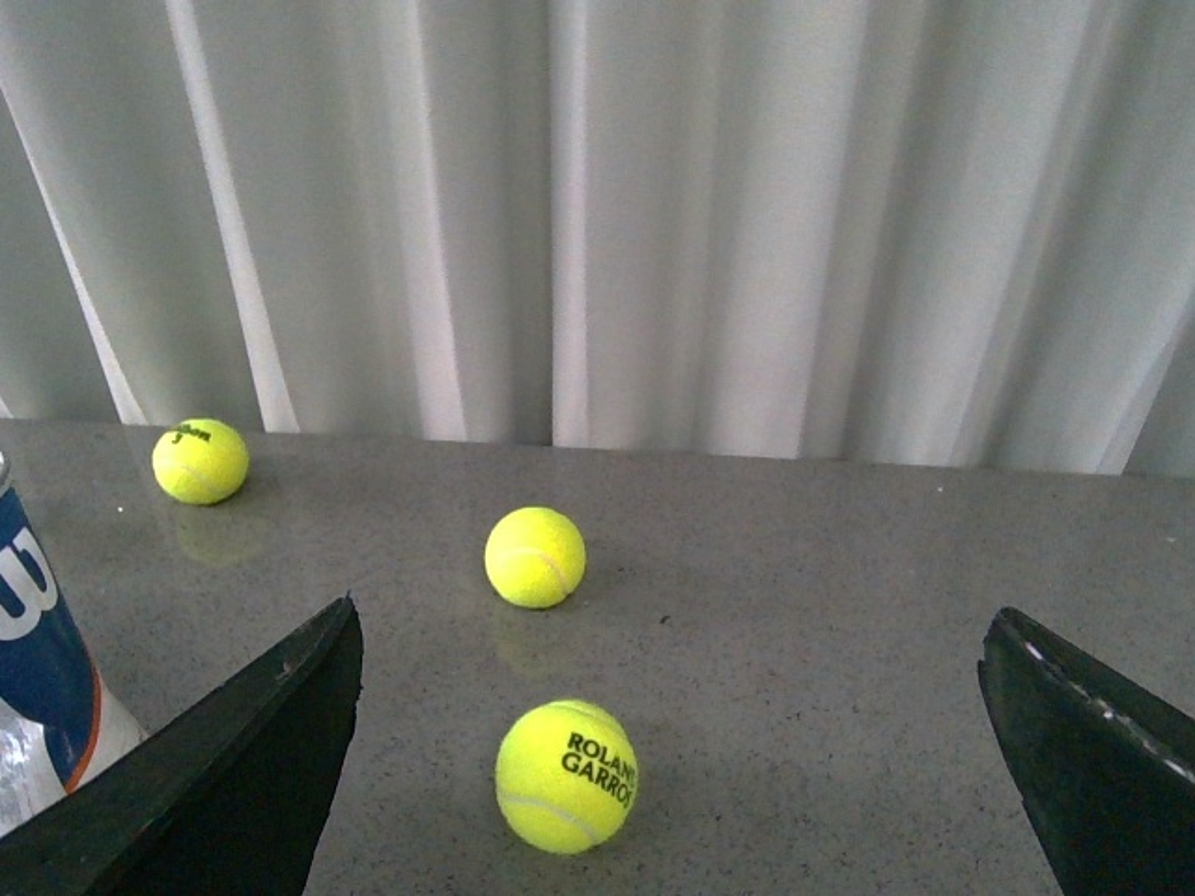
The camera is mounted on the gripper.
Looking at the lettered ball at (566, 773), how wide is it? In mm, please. 65 mm.
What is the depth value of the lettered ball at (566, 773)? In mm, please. 331 mm.
